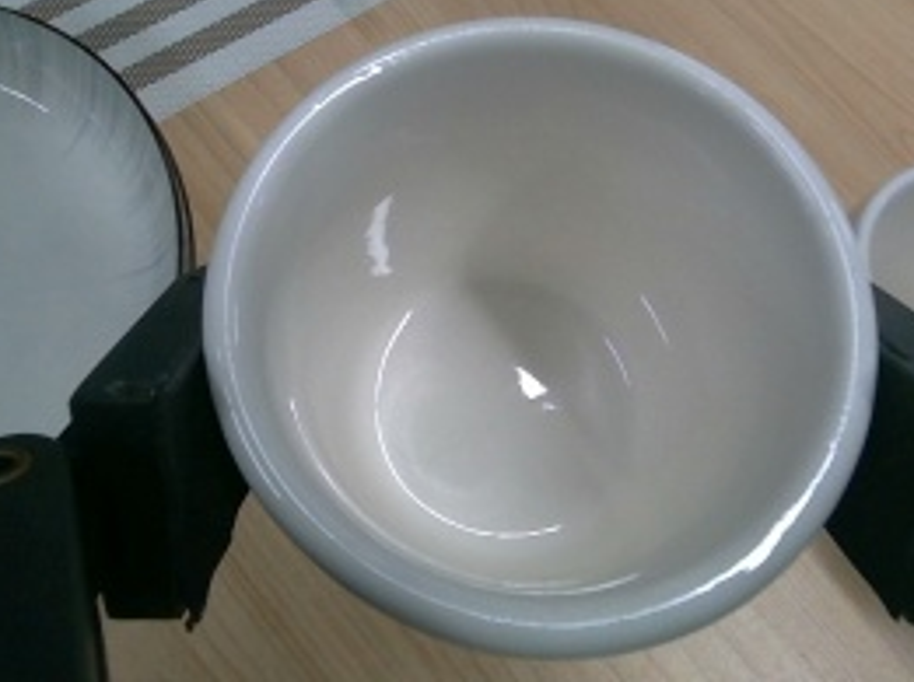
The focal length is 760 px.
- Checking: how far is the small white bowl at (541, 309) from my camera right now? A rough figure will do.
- Maybe 4 inches.
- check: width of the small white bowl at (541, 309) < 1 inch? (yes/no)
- no
